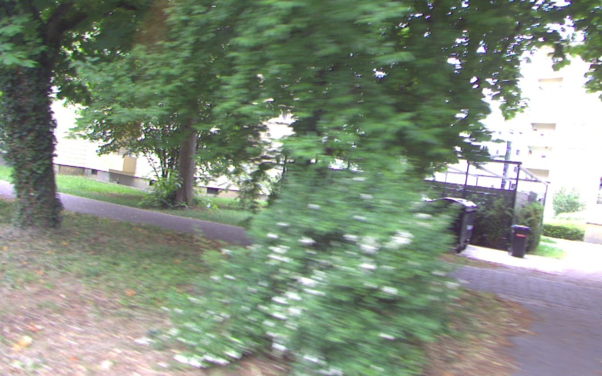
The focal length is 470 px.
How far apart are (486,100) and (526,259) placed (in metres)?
10.3

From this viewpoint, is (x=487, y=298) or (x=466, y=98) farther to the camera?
(x=487, y=298)

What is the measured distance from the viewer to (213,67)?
544 centimetres

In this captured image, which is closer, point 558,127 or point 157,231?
point 157,231

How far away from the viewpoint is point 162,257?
23.0 ft

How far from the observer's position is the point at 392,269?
112 inches

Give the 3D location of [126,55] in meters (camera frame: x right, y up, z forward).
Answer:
(-2.36, 1.73, 6.51)

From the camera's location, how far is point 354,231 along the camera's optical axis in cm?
309

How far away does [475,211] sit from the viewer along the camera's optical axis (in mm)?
14824

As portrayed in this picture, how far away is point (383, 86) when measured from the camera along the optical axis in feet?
14.3

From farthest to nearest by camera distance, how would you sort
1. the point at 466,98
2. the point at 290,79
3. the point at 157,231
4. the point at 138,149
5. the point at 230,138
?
the point at 138,149 > the point at 157,231 > the point at 230,138 > the point at 466,98 > the point at 290,79

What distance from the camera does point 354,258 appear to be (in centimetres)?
309

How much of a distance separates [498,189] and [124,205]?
41.1 ft

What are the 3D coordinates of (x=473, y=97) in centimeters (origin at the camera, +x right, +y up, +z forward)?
(175, 89, 472)

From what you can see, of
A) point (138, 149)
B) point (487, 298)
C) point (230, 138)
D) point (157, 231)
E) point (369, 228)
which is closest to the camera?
point (369, 228)

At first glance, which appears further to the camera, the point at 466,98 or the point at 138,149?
the point at 138,149

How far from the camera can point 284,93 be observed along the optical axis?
157 inches

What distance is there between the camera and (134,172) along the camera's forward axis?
85.0 feet

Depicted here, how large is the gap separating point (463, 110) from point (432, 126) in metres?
1.14

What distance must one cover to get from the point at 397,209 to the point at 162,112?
3.03 m

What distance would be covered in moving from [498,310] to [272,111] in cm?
441

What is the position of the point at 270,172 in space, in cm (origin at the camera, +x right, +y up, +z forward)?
(-38, 19, 585)

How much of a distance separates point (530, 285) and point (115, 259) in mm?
7405
